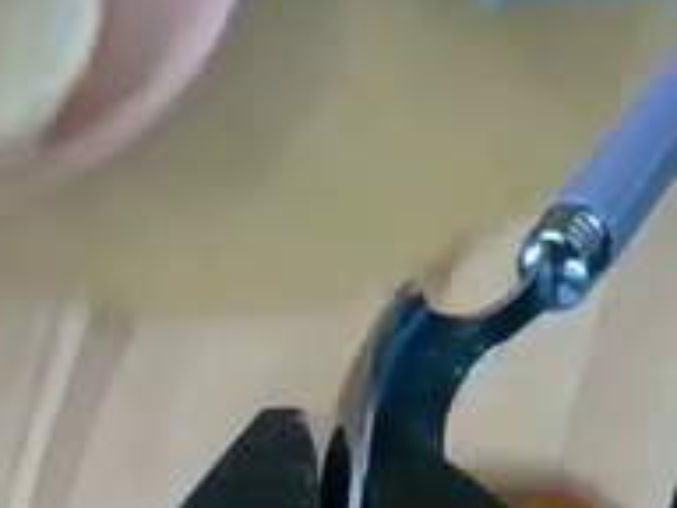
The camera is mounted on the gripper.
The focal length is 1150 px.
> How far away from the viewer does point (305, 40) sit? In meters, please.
0.385
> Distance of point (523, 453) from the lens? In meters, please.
0.415
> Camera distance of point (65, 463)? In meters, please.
0.358
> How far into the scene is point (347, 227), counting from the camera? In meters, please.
0.391
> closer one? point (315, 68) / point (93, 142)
point (93, 142)
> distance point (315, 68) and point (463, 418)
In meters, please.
0.132
